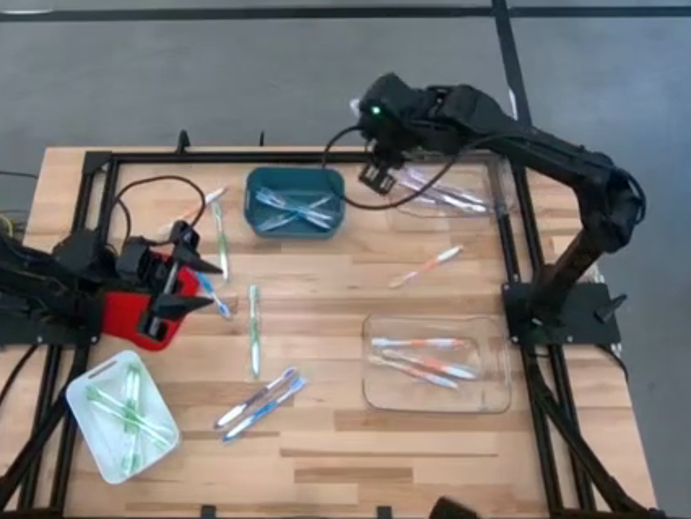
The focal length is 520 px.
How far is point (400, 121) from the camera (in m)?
0.72
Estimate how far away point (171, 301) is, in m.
0.74
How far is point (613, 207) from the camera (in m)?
0.68
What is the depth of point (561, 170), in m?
0.65
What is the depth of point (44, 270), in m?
0.79
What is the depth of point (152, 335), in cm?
73.5
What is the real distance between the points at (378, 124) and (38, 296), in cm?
63.1
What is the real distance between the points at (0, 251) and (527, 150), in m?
0.74
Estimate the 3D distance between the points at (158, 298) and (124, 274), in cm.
5.8
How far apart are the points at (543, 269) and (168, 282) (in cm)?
64.0
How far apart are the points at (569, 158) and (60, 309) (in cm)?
82.4
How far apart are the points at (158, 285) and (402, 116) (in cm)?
42.5
